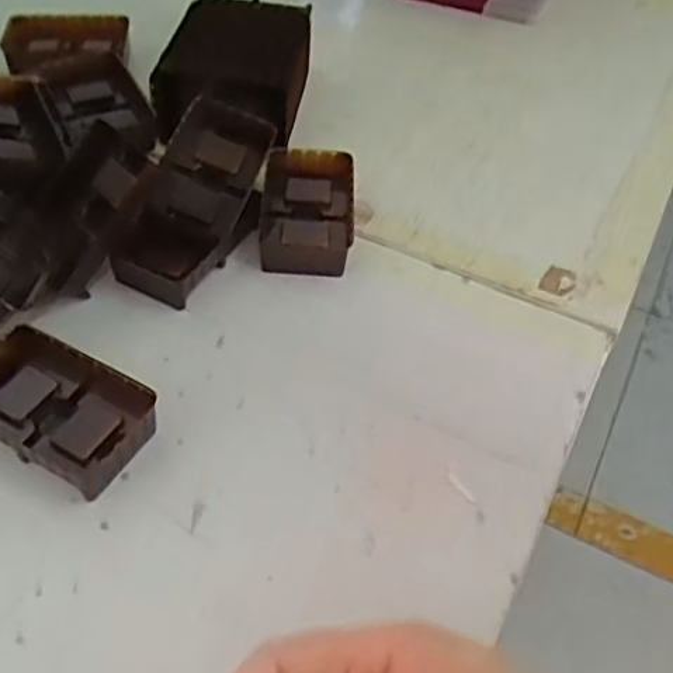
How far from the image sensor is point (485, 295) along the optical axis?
1.622ft

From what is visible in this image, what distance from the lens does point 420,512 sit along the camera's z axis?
1.284 feet

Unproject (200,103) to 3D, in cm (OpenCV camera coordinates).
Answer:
(-8.8, -15.0, 50.4)

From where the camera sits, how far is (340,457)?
40.8cm

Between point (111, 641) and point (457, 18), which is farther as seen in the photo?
point (457, 18)

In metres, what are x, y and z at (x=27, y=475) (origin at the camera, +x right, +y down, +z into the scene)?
(-0.152, 0.068, 0.388)

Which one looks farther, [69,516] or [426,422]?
[426,422]

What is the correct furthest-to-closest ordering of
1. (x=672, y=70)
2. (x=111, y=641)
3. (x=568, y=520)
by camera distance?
(x=568, y=520), (x=672, y=70), (x=111, y=641)

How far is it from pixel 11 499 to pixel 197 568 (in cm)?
9.7

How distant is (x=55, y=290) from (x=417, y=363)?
20.9 cm

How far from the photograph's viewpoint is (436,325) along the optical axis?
18.46 inches

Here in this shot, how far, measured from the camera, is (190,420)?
417 mm

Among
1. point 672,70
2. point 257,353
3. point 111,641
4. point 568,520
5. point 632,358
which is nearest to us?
point 111,641

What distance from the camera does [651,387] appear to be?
137.9 centimetres

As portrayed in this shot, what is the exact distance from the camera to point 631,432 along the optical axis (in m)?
1.305

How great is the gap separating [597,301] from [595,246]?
5.3cm

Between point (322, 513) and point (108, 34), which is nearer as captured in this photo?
point (322, 513)

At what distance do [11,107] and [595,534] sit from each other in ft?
3.354

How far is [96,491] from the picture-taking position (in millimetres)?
382

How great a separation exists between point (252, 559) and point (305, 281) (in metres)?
0.181

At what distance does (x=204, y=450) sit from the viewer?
40.6 centimetres

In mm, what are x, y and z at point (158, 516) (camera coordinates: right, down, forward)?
(-86, 86, 382)

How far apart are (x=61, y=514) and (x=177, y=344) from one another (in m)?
0.117
